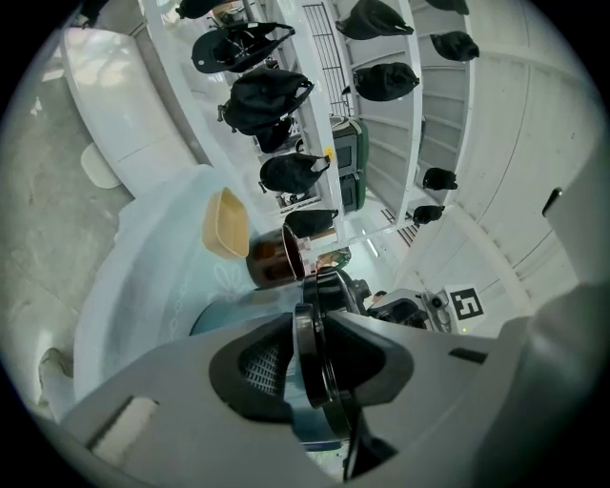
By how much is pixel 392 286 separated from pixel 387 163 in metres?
4.325

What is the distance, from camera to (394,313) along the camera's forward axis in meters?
0.214

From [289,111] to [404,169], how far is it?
661 millimetres

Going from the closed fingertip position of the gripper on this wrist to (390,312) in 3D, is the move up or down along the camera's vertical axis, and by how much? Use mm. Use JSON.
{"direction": "down", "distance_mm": 67}

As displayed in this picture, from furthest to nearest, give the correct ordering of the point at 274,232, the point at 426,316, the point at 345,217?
the point at 345,217 > the point at 274,232 > the point at 426,316

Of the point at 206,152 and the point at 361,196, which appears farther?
the point at 361,196

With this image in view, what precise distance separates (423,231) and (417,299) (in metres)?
2.650

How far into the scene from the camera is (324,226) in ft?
2.207

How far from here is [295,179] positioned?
473 millimetres

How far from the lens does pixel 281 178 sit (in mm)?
475

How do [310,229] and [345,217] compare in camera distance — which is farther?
[345,217]

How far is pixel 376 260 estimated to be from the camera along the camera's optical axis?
4.617 m

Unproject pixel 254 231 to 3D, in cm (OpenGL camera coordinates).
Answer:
(-21.3, 4.2, -55.2)

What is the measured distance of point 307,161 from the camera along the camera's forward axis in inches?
18.83

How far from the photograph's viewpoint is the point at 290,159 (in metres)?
0.447

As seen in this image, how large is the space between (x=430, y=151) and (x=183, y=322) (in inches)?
57.14

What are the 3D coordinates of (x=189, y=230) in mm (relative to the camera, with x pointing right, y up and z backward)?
(-212, 21, -216)

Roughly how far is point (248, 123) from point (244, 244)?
13.76 inches

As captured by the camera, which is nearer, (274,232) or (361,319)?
(361,319)

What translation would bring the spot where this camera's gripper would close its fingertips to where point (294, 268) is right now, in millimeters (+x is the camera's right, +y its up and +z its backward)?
(-60, -48, -432)

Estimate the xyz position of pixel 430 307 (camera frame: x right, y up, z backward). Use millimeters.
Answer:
(207, -111, -188)

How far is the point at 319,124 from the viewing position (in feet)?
1.347

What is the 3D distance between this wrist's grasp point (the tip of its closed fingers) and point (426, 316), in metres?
0.222

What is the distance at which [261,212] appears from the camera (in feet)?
2.413

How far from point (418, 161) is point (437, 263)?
230.8 centimetres

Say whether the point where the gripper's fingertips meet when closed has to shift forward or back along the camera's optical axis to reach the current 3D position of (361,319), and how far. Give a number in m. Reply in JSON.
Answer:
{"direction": "back", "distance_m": 0.029}

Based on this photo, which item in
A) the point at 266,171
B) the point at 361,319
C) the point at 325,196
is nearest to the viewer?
the point at 361,319
